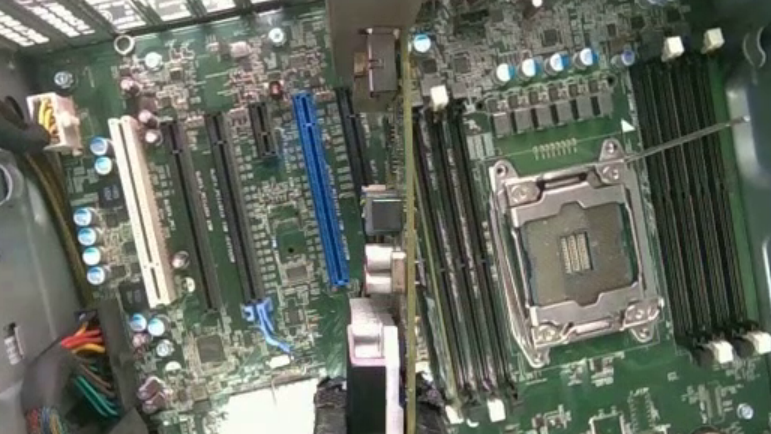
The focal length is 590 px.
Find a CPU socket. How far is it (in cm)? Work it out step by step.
Position in the image: (578, 275)
Endpoints: (557, 172), (590, 337)
Apparent size = √((590 − 557)² + (337 − 172)²) = 168 px
Real size ≈ 8.2 cm
Depth = focal length × real size ÷ apparent size = 590 × 8.2 ÷ 168 = 28.8 cm
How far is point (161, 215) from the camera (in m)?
0.28
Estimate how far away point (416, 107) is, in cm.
26.6
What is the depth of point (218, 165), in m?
0.27
